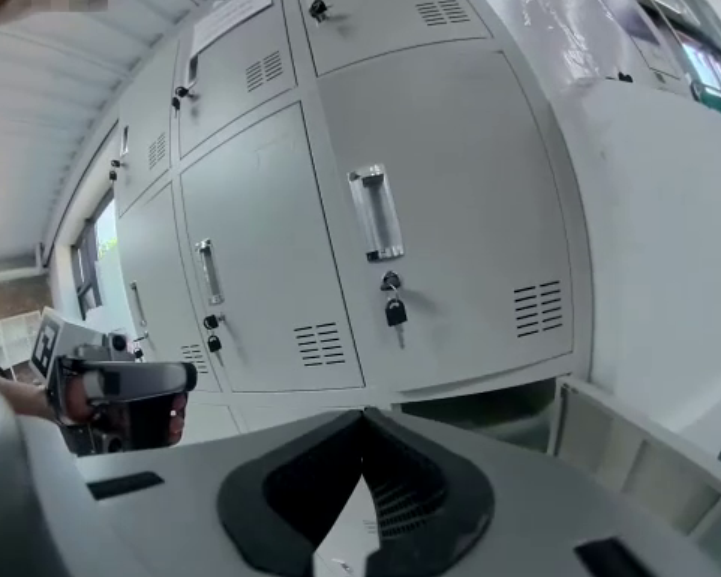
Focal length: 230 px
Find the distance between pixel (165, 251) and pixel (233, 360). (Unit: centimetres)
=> 25.3
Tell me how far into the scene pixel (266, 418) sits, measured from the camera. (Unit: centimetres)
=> 35.8
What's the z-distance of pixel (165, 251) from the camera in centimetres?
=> 36.0
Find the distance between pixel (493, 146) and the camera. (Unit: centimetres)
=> 21.1
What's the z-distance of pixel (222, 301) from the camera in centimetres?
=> 33.8
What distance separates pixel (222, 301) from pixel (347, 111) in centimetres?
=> 33.2
